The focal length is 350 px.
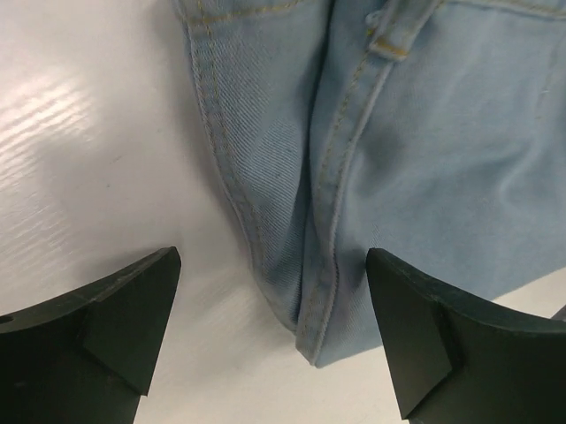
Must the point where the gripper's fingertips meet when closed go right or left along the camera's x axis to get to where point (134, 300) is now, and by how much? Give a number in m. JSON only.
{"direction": "left", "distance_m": 0.041}

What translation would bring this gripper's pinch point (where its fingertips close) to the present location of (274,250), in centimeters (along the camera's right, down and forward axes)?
(0.1, -0.1, 0.4)

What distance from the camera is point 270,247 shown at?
0.15 metres

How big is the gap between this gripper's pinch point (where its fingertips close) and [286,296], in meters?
0.03

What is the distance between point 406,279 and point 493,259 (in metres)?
0.11

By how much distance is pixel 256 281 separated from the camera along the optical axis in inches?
6.62

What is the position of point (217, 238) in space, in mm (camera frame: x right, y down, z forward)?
(-31, 10, 158)

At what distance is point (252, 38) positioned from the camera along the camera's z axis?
11.2cm

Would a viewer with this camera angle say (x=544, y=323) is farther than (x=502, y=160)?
No

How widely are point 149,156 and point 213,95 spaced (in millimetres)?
37

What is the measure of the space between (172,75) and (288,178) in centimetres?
5.9

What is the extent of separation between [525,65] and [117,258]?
19.3 centimetres

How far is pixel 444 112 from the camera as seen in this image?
13.8 centimetres

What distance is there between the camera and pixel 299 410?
21.7cm

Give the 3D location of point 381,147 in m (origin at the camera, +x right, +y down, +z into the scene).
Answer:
(0.039, -0.028, 0.141)

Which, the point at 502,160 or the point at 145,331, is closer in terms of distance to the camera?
the point at 145,331

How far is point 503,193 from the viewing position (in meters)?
0.17

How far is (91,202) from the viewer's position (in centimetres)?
13.3

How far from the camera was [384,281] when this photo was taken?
0.417 feet

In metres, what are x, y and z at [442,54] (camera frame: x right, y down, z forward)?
(0.057, -0.059, 0.123)

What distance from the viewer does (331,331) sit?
168 mm

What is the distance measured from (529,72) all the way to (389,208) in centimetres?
8.5

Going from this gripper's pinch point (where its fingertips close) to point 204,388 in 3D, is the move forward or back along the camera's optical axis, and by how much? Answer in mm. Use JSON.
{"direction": "forward", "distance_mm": 33}

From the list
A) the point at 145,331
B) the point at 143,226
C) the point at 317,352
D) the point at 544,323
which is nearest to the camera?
the point at 544,323

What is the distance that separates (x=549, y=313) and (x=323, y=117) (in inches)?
12.15

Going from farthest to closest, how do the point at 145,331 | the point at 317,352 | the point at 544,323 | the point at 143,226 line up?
1. the point at 317,352
2. the point at 143,226
3. the point at 145,331
4. the point at 544,323
